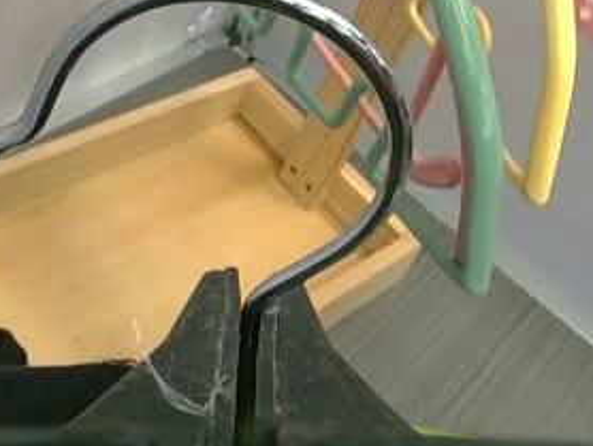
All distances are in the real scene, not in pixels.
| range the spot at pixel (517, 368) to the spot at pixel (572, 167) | 18.8 cm |
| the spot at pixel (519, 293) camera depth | 77.1 cm |
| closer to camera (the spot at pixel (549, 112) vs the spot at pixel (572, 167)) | The spot at pixel (549, 112) |
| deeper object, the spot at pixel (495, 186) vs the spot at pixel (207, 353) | The spot at pixel (495, 186) |
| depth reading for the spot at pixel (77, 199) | 68.9 cm |
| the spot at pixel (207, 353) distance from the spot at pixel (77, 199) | 61.1 cm |
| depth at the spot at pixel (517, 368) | 71.7 cm |
